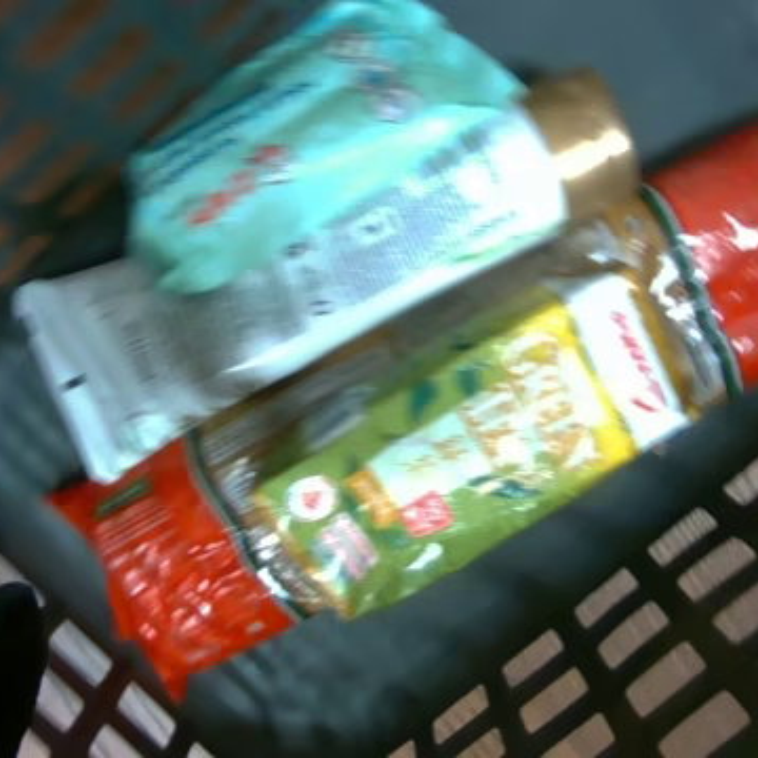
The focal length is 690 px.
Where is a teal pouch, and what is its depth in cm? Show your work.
Position in the image: (321, 123)
Endpoints: (130, 243), (453, 34)
Size in pixels = sqrt((453 - 130)^2 + (243 - 34)^2) = 385 px
True size ≈ 12.5 cm
Depth = focal length * true size / size in pixels = 690 * 12.5 / 385 = 22.4 cm
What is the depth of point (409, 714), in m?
0.282
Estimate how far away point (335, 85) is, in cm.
21.1
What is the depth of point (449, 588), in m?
0.284
